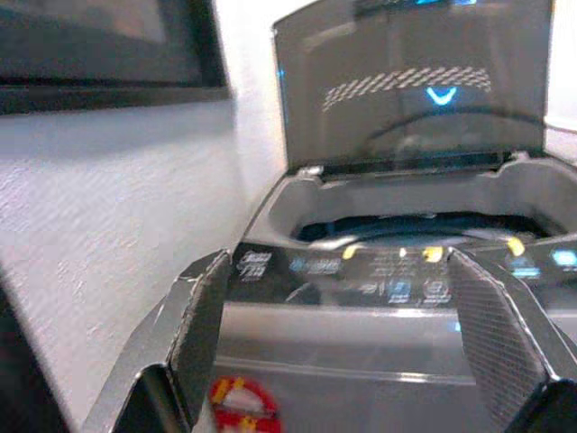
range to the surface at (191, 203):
62.4 centimeters.
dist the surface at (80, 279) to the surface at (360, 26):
52.5 centimeters.
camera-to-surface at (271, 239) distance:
44.2 centimeters.
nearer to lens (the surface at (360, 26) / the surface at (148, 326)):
The surface at (148, 326).
